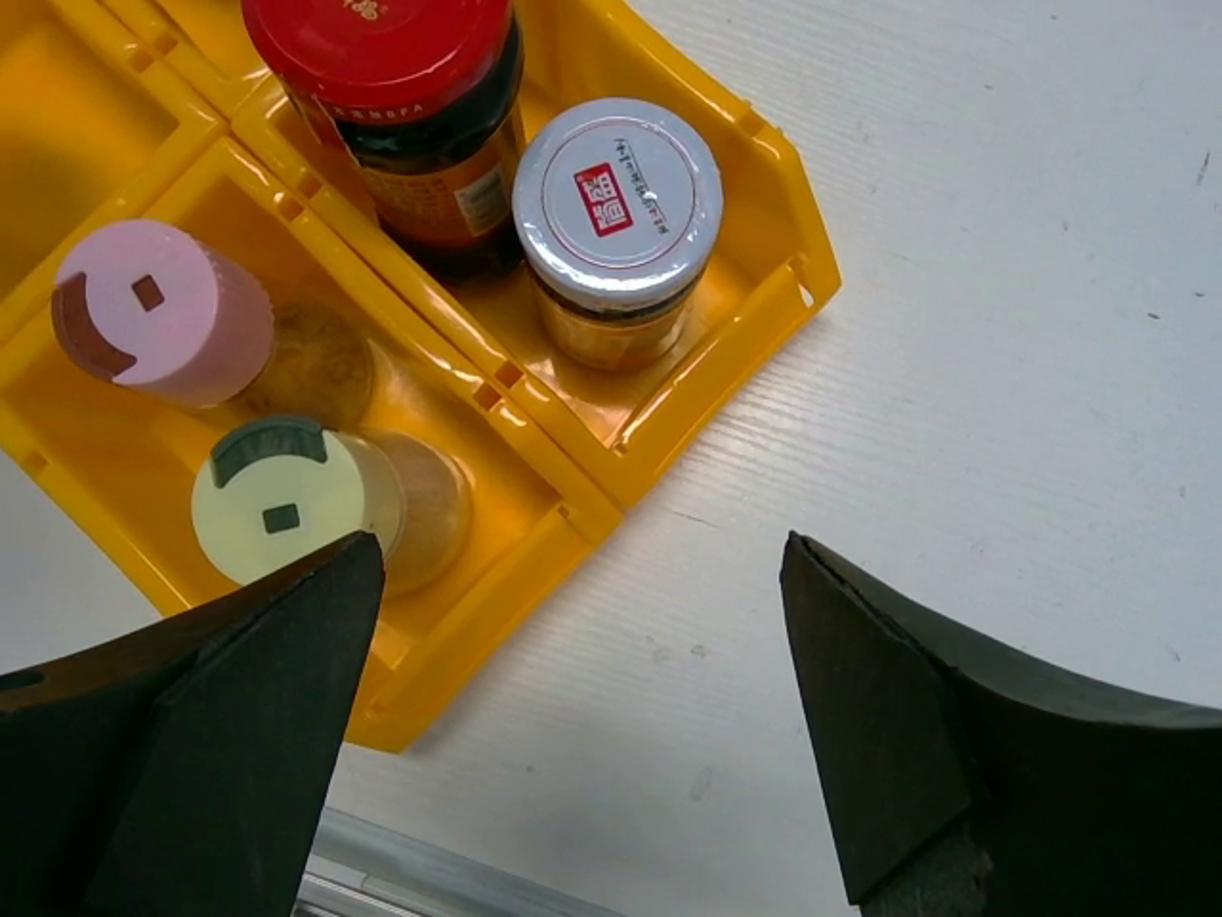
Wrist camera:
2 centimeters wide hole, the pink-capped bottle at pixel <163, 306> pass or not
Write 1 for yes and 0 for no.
0

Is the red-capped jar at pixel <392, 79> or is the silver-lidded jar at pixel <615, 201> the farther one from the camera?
silver-lidded jar

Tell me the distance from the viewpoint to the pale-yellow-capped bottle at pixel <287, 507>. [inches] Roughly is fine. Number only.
8

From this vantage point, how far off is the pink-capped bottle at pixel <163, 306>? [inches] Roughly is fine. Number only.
8

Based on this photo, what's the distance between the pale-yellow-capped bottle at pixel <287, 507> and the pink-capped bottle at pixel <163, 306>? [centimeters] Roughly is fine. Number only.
7

